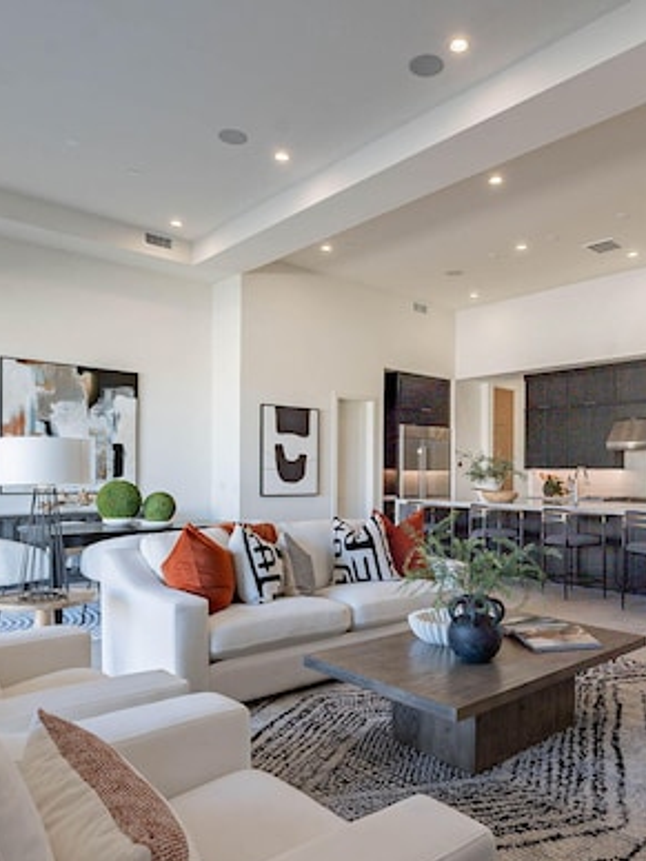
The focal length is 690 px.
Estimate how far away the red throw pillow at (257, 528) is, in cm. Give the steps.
Opposite edges: (219, 524), (280, 535)
Real span ≈ 35.3 cm
Span in pixels = √((280 - 219)² + (535 - 524)²) = 62 px
Depth = focal length × real span / span in pixels = 690 × 35.3 / 62 = 392.9 cm
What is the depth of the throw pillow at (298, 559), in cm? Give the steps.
Opposite edges: (285, 531), (295, 595)
Real span ≈ 38.1 cm
Span in pixels = √((295 - 285)² + (595 - 531)²) = 65 px
Depth = focal length × real span / span in pixels = 690 × 38.1 / 65 = 404.4 cm
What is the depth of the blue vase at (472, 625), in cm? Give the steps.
Opposite edges: (474, 595), (474, 665)
Real span ≈ 28.7 cm
Span in pixels = 665 - 595 = 70 px
Depth = focal length × real span / span in pixels = 690 × 28.7 / 70 = 282.9 cm
